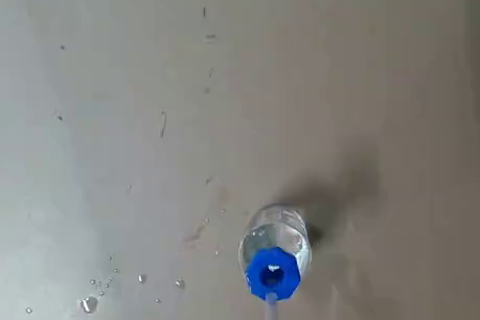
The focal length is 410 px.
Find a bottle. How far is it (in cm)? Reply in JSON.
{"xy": [275, 250], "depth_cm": 26.5}
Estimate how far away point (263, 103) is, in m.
0.34
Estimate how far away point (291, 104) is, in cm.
33.9
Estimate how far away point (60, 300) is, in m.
0.37
